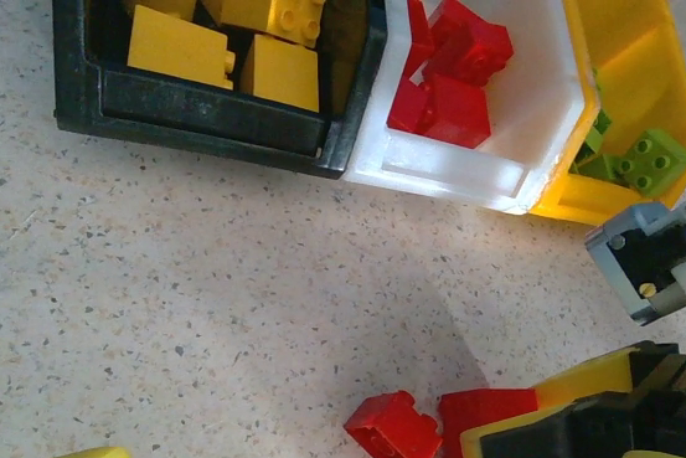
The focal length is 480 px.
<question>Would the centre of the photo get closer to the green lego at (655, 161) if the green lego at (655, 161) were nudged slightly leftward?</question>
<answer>yes</answer>
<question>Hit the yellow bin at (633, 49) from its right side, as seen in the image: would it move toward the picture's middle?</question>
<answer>yes</answer>
